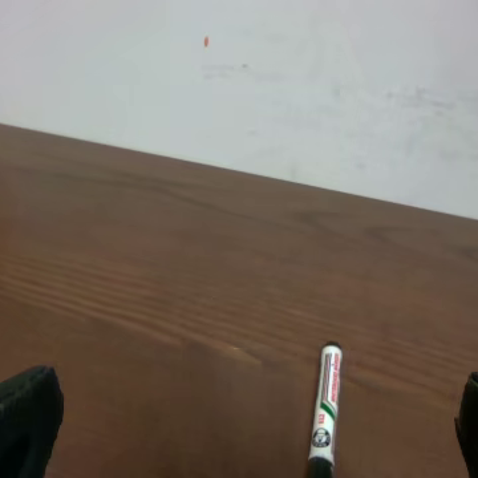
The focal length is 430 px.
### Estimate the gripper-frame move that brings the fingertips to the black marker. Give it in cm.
Right by 3.7 centimeters, then down by 15.2 centimeters, then forward by 9.9 centimeters

